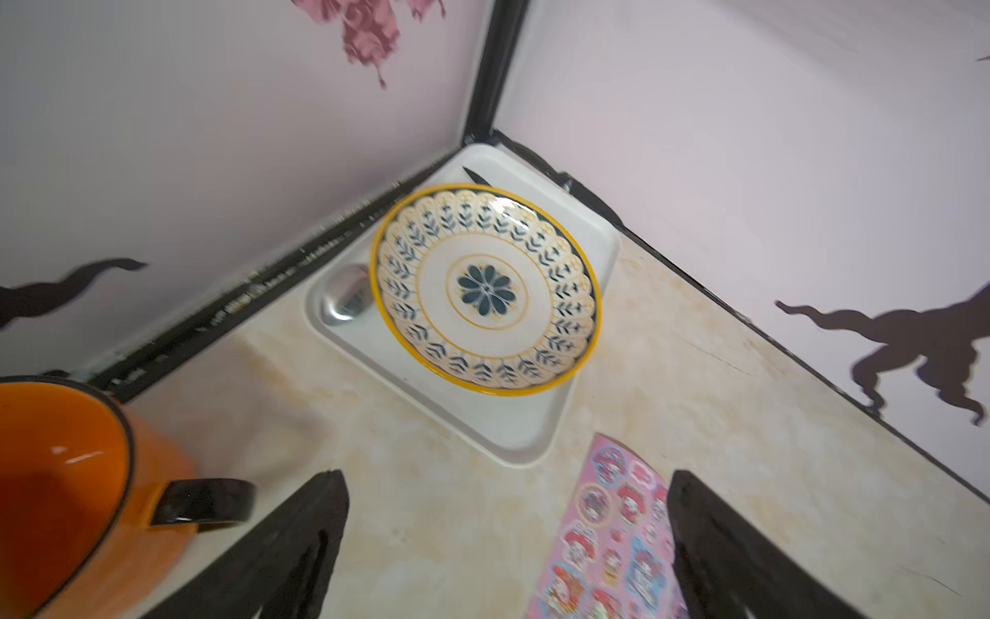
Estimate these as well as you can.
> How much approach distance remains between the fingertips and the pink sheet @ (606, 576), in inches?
Approximately 2.5 inches.
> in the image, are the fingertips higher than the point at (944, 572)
Yes.
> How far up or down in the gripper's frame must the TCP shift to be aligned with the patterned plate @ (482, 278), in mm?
Down by 41 millimetres.
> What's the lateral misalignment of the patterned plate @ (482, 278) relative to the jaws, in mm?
Left by 14 millimetres.
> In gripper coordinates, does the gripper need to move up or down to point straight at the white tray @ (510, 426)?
Down.
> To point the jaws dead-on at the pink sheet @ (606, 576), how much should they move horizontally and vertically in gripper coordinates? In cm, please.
Right by 7.1 centimetres / down by 16.9 centimetres.
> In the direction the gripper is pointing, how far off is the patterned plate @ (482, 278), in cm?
Approximately 22.8 centimetres.
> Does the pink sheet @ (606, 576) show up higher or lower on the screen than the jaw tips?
Lower.
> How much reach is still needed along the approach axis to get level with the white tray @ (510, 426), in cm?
Approximately 12.8 centimetres.
